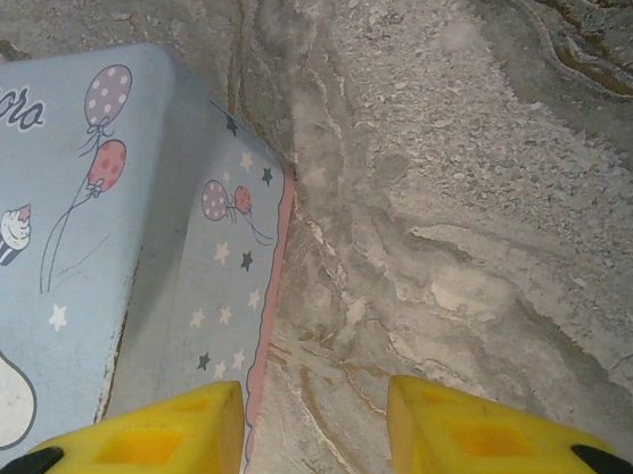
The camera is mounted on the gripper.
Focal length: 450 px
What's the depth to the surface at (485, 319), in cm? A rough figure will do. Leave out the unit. 14
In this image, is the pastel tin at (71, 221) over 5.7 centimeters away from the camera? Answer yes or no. Yes
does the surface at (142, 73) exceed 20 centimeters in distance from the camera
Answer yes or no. No
